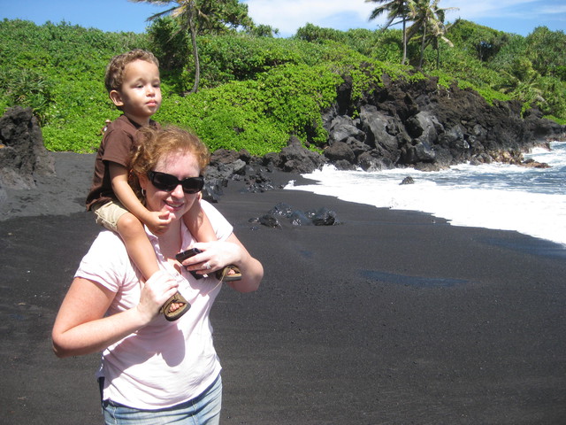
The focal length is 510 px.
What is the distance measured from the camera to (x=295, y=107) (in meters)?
21.0

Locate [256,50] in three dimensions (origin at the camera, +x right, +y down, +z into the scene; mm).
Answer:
(-1221, -7305, 23266)

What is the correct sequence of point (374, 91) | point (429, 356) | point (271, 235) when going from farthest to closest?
point (374, 91)
point (271, 235)
point (429, 356)

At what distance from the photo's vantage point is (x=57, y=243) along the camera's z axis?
6.07 m

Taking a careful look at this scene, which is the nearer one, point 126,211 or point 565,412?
point 126,211

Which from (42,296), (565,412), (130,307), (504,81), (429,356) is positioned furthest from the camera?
(504,81)

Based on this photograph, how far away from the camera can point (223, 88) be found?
21.3 m

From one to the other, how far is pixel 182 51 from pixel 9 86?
891 centimetres

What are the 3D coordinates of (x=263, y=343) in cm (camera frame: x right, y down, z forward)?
(-14, 96, 379)

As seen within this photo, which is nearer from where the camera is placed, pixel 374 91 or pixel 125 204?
pixel 125 204

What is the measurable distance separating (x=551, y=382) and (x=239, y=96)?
19.1m

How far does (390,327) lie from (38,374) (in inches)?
101

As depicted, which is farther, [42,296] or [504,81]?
[504,81]

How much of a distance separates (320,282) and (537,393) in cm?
237

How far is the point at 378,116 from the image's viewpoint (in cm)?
2261

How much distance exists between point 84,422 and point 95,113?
16648 millimetres

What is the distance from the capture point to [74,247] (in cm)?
598

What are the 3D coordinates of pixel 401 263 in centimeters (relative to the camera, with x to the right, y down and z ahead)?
(136, 59, 593)

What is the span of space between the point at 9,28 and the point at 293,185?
2003cm

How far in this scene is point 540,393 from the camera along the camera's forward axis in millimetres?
3182

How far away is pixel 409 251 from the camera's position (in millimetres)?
6473

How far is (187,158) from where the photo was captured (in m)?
1.59

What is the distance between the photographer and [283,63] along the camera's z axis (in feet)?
76.7
